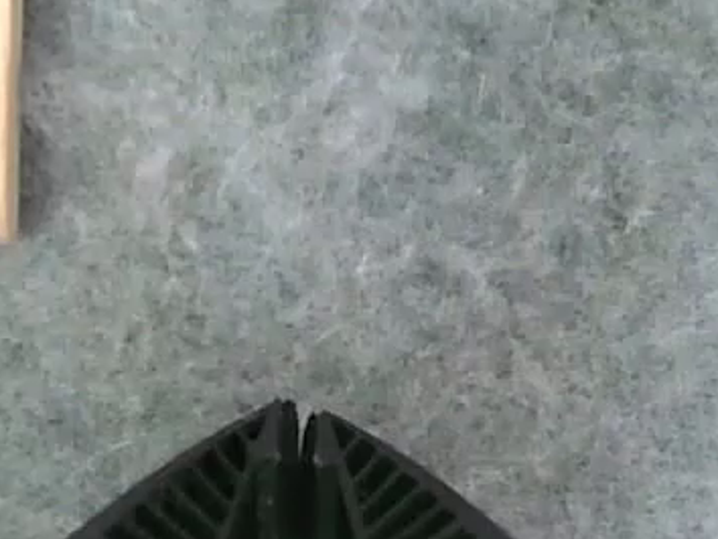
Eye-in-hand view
### is the spot at pixel [43, 489] nearer to camera compared to the spot at pixel [710, 521]
yes

### Find the real distance, not the image one, between the spot at pixel [179, 197] and the spot at pixel [710, 521]. (in inches)
3.8 in

### Depth to the spot at pixel [23, 388], please. (in inches)
4.9 in

### the camera and the spot at pixel [179, 197] more than 10 in apart?
no

### Range to the spot at pixel [575, 304]? (in inches)
5.6 in

### Estimate the camera's range to the spot at pixel [321, 61]. (in inches)
5.4 in

